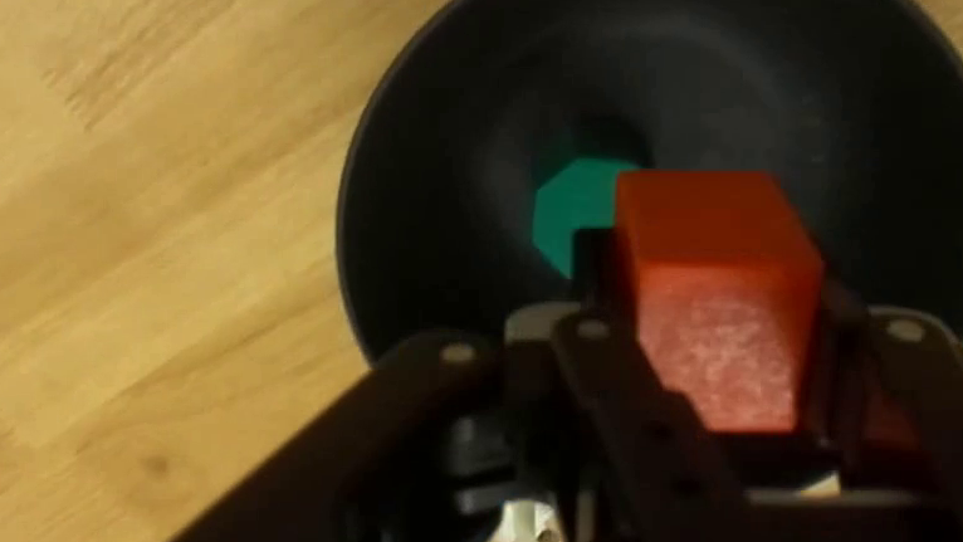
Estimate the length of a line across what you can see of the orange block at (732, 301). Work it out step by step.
True span ≈ 2.9 cm
Opposite edges: (632, 299), (817, 304)
Apparent span = sqrt((817 - 632)^2 + (304 - 299)^2) = 185 px
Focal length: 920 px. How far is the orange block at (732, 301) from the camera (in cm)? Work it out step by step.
Distance = focal length * true span / apparent span = 920 * 2.9 / 185 = 14.4 cm
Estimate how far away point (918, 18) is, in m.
0.22
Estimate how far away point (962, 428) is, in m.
0.10
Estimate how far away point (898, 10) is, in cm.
21.8
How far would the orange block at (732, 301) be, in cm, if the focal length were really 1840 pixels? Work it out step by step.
Distance = focal length * true span / apparent span = 1840 * 2.9 / 185 = 28.8 cm
